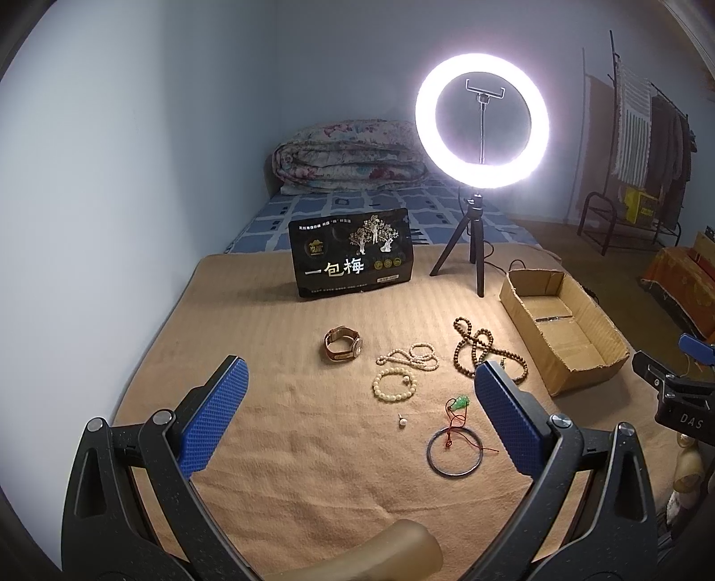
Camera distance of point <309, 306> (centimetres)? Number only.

51

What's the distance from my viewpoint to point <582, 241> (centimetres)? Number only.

153

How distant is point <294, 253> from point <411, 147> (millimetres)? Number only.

888

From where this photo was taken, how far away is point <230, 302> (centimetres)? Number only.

52

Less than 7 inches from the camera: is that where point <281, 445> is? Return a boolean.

false

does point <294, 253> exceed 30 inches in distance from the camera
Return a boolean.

false

